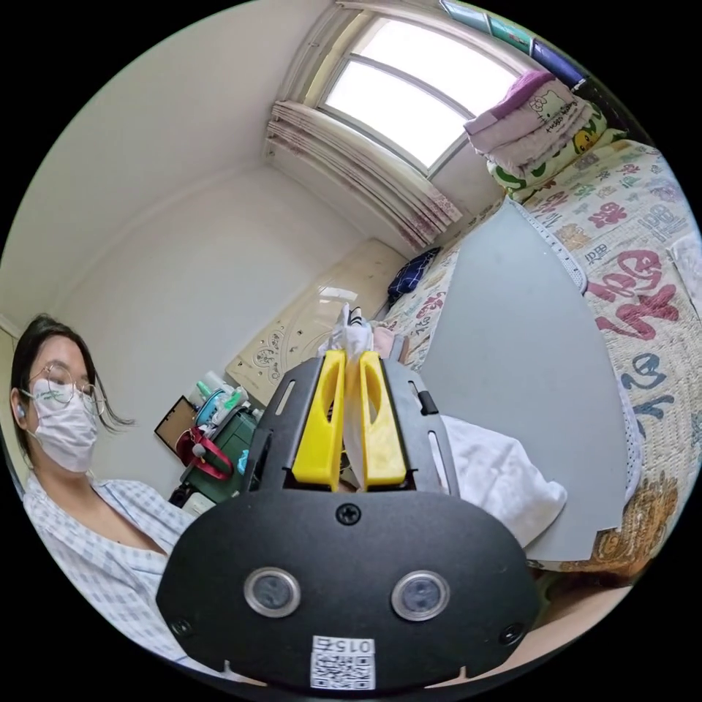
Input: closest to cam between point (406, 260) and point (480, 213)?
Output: Point (480, 213) is the nearer one.
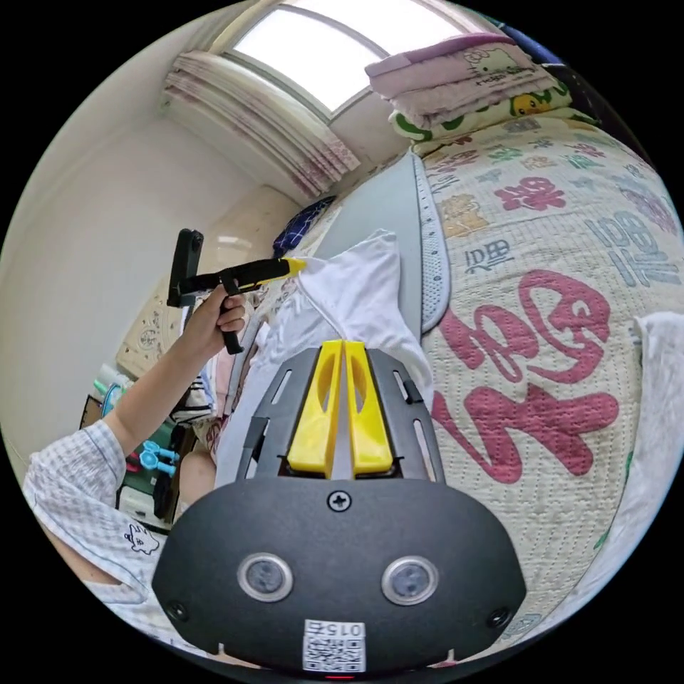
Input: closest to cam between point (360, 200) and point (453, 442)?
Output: Point (453, 442) is the nearer one.
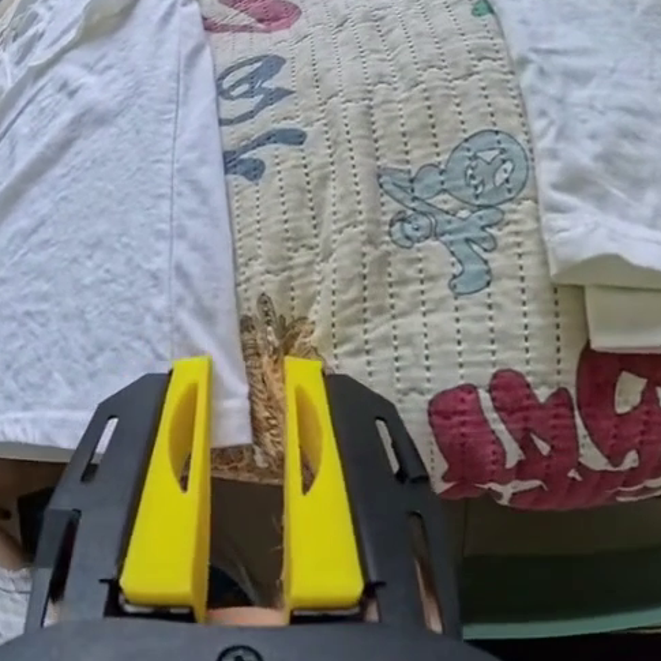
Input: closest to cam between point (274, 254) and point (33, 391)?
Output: Point (274, 254) is the nearer one.
